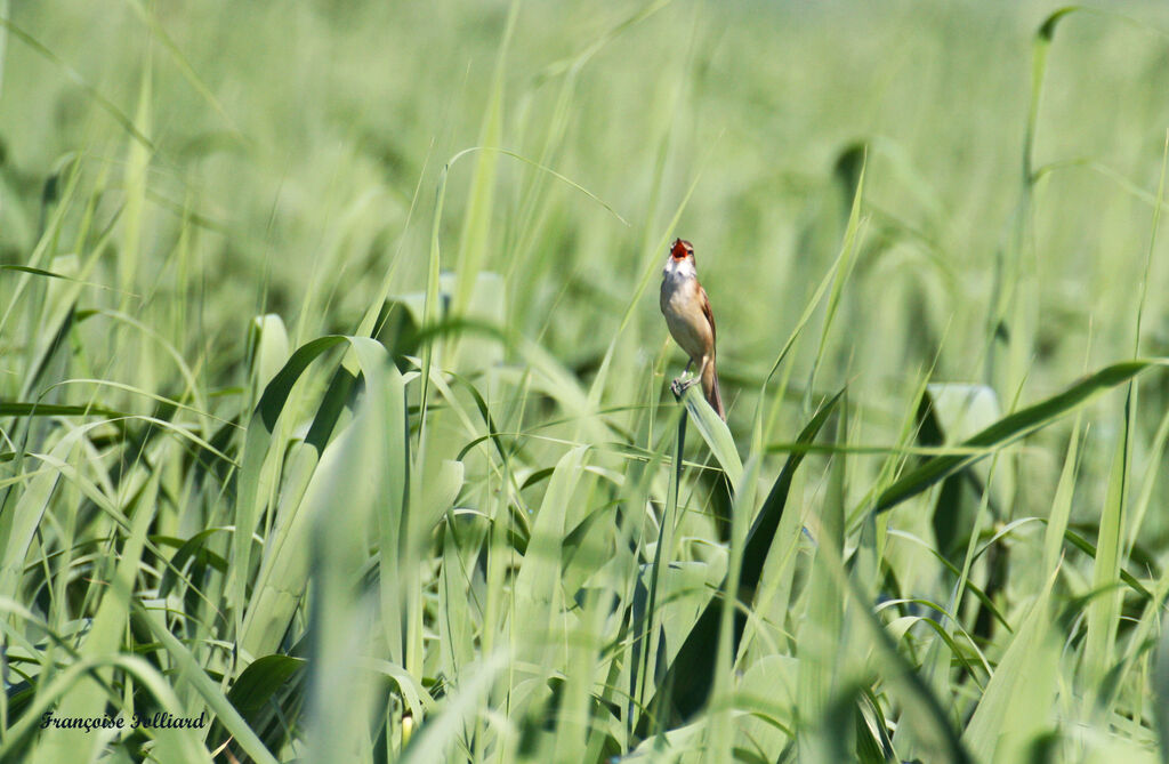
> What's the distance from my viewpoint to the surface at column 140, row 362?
140.3cm
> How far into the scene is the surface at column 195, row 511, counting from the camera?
117.8cm
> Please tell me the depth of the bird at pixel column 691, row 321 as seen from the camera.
128.9cm
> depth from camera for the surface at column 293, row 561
97.5cm
